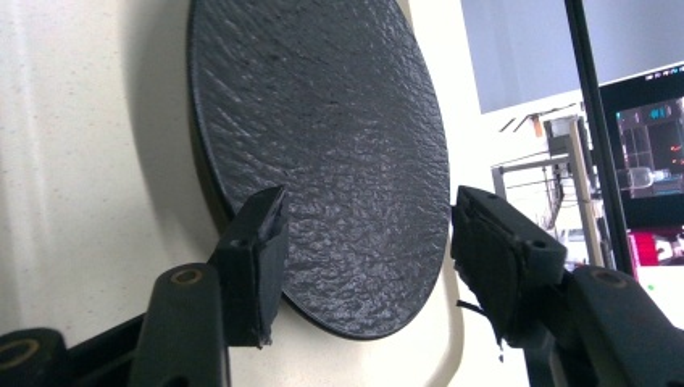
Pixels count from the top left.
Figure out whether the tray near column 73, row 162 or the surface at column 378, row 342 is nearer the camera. the tray near column 73, row 162
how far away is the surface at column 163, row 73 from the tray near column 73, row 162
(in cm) 4.4 cm
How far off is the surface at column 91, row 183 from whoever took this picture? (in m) 0.099 m
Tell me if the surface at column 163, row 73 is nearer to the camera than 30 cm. yes
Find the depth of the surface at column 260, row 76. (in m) 0.138 m
